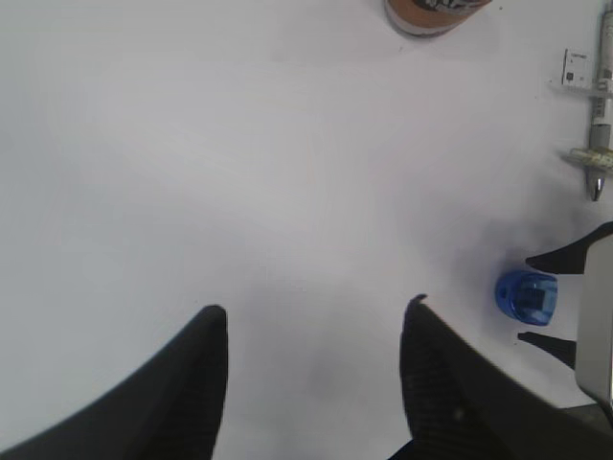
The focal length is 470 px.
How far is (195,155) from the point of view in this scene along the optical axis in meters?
0.296

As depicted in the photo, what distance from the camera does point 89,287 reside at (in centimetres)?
28.8

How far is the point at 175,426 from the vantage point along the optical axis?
0.258 ft

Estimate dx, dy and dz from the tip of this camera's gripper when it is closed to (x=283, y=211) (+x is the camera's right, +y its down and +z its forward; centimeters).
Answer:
(-1.7, -3.4, 18.7)

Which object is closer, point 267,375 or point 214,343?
point 214,343

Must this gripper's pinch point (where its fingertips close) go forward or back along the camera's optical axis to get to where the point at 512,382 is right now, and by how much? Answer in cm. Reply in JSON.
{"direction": "back", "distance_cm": 3.7}

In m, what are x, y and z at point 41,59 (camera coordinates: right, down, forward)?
(-0.155, -0.091, 0.279)

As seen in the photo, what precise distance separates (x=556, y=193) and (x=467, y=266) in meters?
0.085

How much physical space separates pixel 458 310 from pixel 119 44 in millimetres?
281

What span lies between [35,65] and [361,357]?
272mm

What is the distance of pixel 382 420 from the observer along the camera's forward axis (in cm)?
32.5

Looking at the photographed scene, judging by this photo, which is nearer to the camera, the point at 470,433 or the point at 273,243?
the point at 470,433

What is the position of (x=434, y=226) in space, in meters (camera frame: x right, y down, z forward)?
(0.088, 0.009, 0.327)

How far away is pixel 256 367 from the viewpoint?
308 mm

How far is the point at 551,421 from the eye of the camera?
0.071 m

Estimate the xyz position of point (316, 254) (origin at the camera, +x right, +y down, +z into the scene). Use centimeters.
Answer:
(0.7, 2.7, 31.2)

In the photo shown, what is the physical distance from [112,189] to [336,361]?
7.15 inches

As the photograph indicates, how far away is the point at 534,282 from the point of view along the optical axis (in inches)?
12.65

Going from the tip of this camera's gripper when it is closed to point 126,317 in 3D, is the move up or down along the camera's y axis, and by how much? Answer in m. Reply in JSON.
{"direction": "down", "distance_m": 0.032}

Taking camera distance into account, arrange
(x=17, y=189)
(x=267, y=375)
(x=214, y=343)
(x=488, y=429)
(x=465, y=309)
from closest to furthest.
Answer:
(x=488, y=429) < (x=214, y=343) < (x=17, y=189) < (x=267, y=375) < (x=465, y=309)

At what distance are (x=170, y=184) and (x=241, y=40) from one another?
101 mm

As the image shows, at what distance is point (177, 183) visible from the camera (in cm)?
29.5

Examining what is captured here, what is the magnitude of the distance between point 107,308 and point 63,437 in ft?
0.795

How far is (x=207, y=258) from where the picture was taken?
0.300 metres

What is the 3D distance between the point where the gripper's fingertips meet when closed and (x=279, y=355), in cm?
20.0

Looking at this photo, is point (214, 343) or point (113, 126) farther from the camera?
point (113, 126)

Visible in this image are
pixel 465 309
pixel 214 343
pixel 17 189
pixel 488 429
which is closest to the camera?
pixel 488 429
